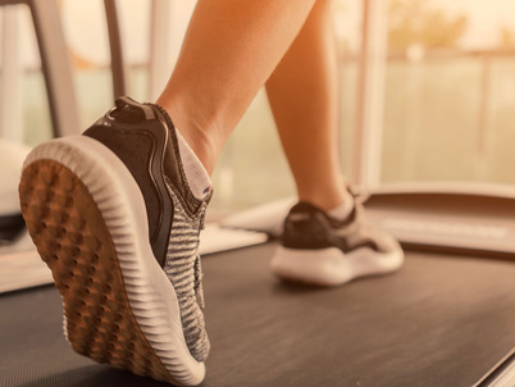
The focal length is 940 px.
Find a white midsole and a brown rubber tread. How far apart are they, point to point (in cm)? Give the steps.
White midsole: pixel (128, 249), depth: about 77.8 cm
Brown rubber tread: pixel (83, 271), depth: about 80.8 cm
Offset across the image: about 4.5 cm
Depth offset = 80.8 - 77.8 = 3.0 cm
Straight-line distance = sqrt(offset across the image^2 + depth offset^2) = sqrt(4.5^2 + 3.0^2) = 5.4 cm
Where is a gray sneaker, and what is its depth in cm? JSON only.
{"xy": [122, 241], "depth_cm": 77.5}
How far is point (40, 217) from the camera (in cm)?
80.5
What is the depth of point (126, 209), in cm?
77.5
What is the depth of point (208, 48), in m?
0.87
